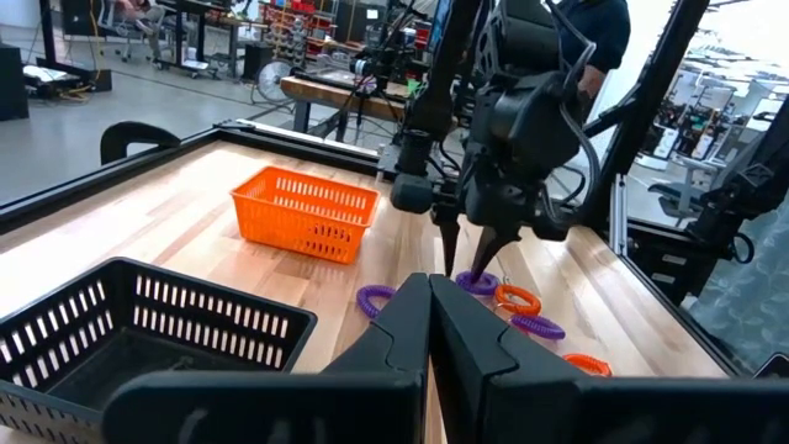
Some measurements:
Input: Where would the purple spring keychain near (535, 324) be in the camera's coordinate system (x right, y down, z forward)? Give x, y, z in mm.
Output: (139, 99, 399)
